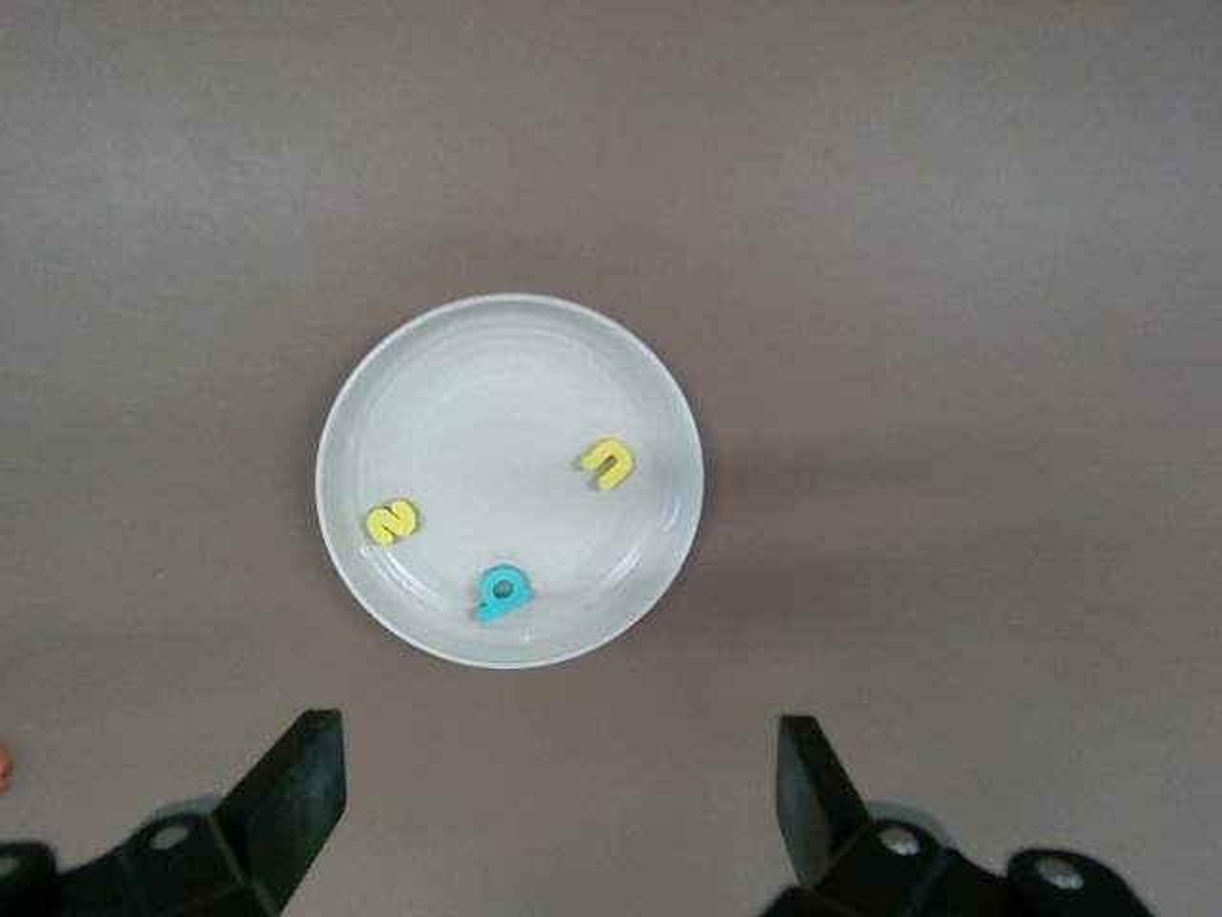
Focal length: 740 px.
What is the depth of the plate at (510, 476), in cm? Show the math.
True span ≈ 19.7 cm
Edge pixels: (316, 481), (701, 481)
Apparent span = 701 - 316 = 385 px
Distance = focal length * true span / apparent span = 740 * 19.7 / 385 = 37.9 cm
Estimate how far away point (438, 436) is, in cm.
38.7
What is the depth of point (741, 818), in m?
0.470
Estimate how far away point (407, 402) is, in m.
0.379
